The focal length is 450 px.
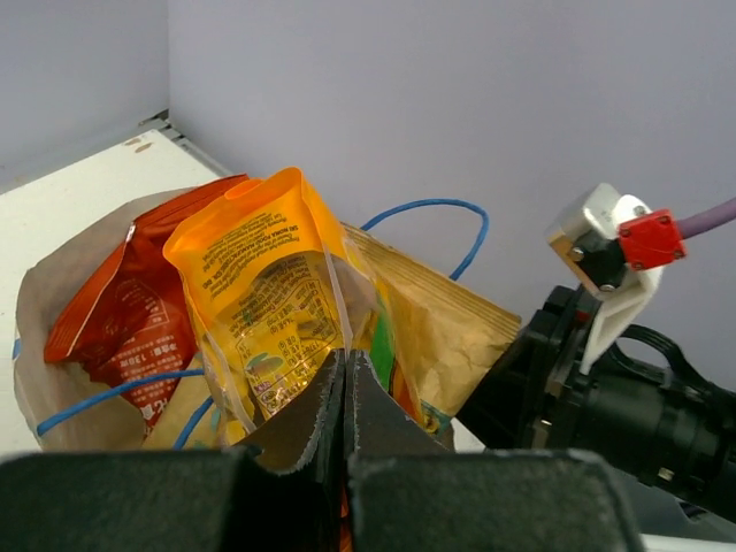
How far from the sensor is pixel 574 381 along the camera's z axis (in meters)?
0.204

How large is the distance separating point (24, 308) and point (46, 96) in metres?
0.447

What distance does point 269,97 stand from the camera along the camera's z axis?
647 mm

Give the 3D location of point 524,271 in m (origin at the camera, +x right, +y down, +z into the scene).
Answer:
(0.202, -0.011, 0.605)

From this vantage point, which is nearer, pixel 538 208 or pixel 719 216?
pixel 719 216

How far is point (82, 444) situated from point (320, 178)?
19.66 inches

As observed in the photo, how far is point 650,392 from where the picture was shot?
0.683 ft

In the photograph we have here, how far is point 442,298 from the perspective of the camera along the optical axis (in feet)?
0.847

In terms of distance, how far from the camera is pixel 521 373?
0.765 ft

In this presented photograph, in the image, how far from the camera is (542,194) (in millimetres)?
532

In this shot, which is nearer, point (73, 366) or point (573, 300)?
point (573, 300)

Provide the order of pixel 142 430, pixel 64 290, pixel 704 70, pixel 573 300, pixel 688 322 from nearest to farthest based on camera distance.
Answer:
pixel 573 300, pixel 64 290, pixel 142 430, pixel 704 70, pixel 688 322

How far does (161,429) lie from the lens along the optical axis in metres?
0.318

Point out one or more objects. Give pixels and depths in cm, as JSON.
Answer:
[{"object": "orange packet", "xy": [267, 301], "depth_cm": 17.1}, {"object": "tan-brown packet", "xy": [446, 330], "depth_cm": 25.0}, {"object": "red packet", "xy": [123, 324], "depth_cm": 32.1}]

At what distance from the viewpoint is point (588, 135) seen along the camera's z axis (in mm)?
468

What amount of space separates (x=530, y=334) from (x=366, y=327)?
0.096 metres

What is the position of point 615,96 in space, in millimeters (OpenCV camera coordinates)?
(236, -180, 435)

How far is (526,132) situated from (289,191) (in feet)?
1.309
